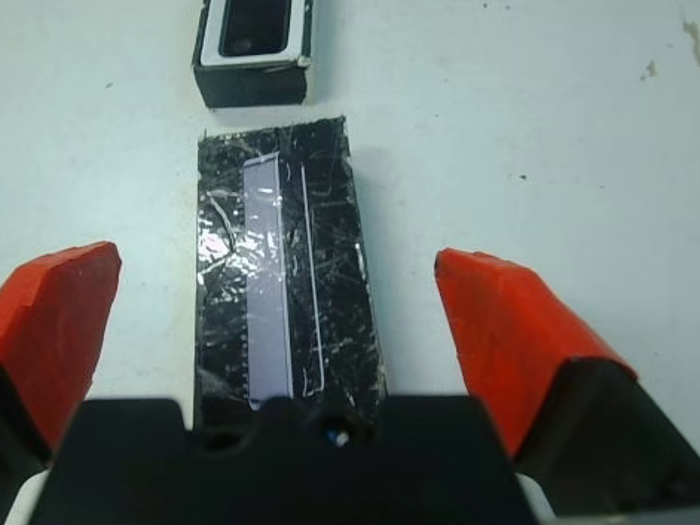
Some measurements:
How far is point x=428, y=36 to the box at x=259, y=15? 7.5 centimetres
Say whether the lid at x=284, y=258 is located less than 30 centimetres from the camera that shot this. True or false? True
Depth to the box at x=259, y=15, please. 19.5 centimetres
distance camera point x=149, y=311 15.6 centimetres
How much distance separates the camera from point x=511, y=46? 21.1 centimetres
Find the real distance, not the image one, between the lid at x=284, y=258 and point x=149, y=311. 6.0 centimetres
